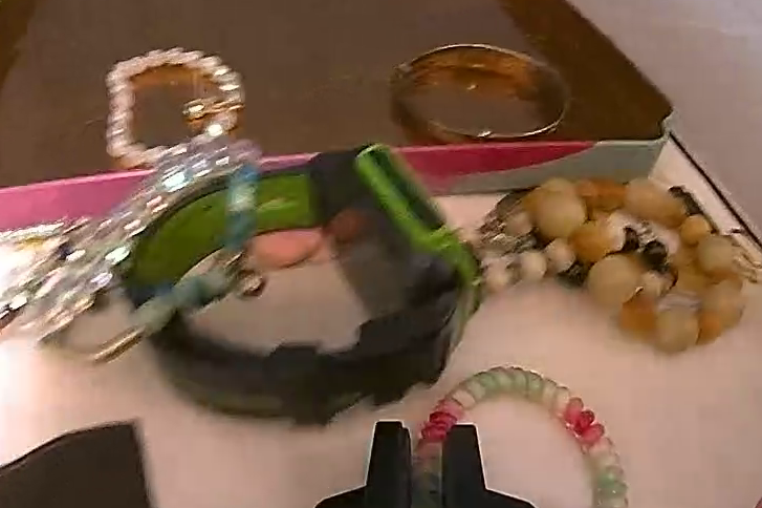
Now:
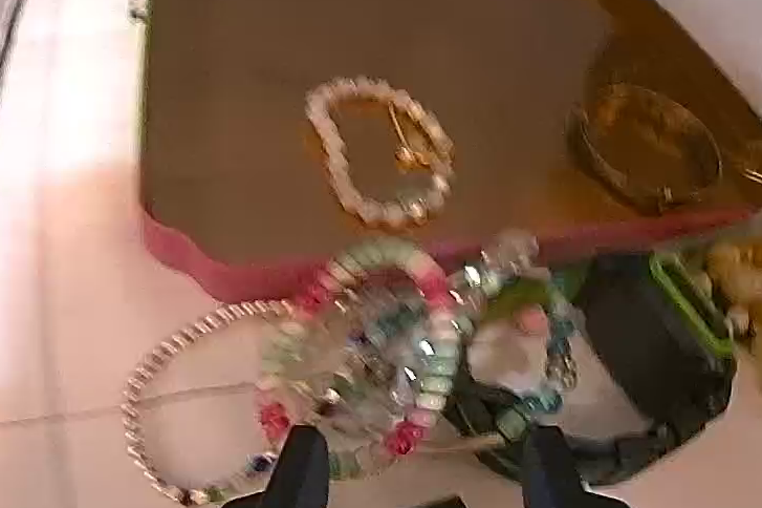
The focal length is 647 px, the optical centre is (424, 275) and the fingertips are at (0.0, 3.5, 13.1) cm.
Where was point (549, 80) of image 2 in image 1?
[394, 48]
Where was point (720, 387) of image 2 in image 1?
[449, 291]
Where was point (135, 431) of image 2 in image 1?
out of view
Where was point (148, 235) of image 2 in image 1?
out of view
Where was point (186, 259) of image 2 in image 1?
out of view
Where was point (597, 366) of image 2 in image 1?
[345, 289]
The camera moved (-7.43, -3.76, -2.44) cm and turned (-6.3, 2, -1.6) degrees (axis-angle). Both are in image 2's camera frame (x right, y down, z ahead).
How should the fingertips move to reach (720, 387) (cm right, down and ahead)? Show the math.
Match in image 1: (449, 291)
Lens distortion: too large to triangulate
Depth ≈ 14.5 cm
Right of the camera ≈ 7.3 cm
Down from the camera ≈ 2.7 cm
From the fingertips = (right, down, depth) - fingertips = (7.3, 2.7, 14.5) - (0.0, 3.5, 13.1) = (7.3, -0.8, 1.4) cm
Would closing now pinch that exact spot? no
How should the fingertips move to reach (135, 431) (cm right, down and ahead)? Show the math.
Match in image 1: out of view, so can't triangulate
Depth ≈ 13.9 cm
Right of the camera ≈ -6.8 cm
Down from the camera ≈ 3.7 cm
From the fingertips = (right, down, depth) - fingertips = (-6.8, 3.7, 13.9) - (0.0, 3.5, 13.1) = (-6.8, 0.2, 0.8) cm
Would closing now pinch that exact spot? no
